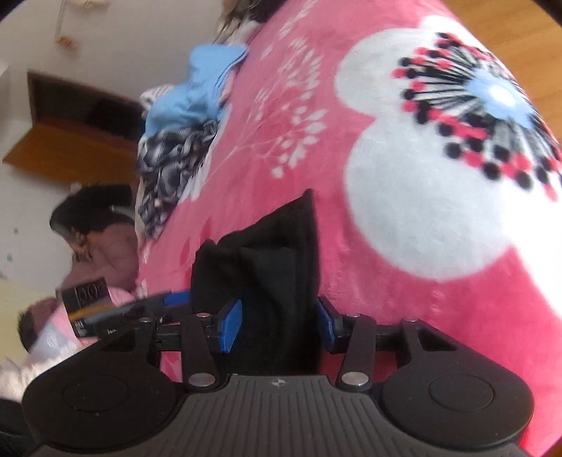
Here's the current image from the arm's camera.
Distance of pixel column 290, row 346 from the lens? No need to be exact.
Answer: Roughly 137 mm
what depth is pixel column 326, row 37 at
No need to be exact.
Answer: Roughly 217 mm
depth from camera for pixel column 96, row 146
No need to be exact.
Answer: Roughly 2010 mm
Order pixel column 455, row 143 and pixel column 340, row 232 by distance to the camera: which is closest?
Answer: Pixel column 455, row 143
